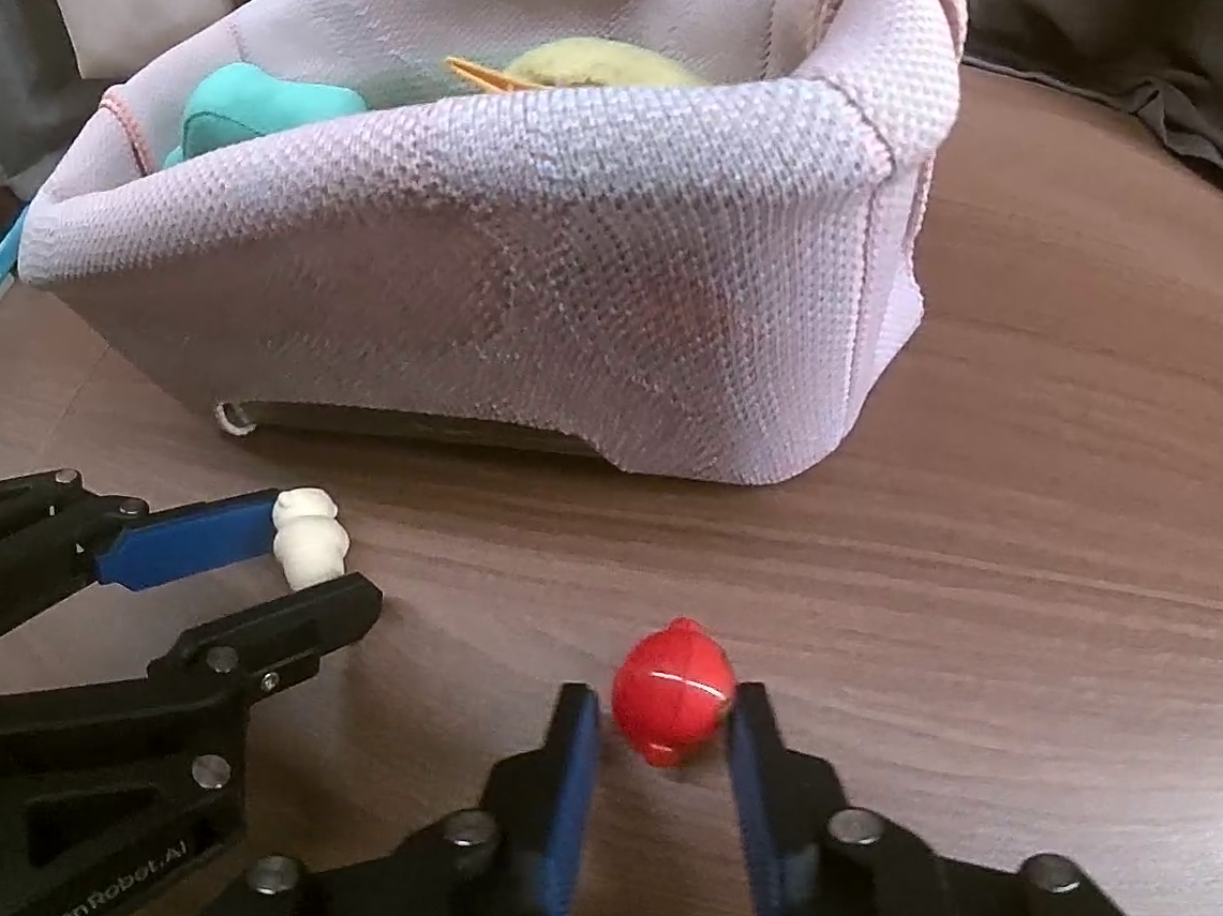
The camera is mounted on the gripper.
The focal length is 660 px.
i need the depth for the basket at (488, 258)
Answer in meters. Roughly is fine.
The camera is 0.09 m from the basket at (488, 258).
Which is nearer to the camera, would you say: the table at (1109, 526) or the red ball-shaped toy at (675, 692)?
That would be the red ball-shaped toy.
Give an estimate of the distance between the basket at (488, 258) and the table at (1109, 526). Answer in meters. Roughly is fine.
Around 0.16 m, point to point.
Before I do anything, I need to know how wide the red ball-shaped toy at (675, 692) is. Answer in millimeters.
Probably around 24 mm.
